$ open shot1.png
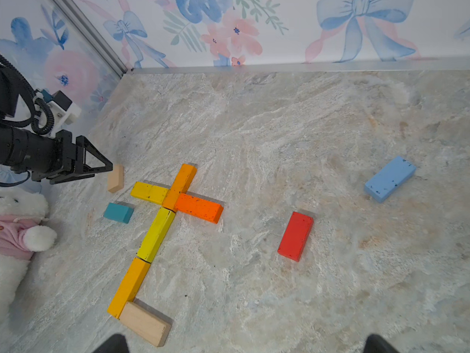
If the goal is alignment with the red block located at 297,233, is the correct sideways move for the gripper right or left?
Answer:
Right.
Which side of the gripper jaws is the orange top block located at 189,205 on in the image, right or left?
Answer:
Left.
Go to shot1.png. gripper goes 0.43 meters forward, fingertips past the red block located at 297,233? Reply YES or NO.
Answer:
YES.
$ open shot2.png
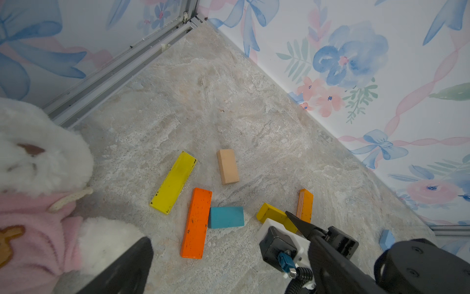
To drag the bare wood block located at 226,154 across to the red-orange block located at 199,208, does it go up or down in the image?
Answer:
Down.
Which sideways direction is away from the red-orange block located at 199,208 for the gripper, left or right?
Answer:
Right.
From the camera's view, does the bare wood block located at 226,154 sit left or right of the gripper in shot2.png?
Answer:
Left.
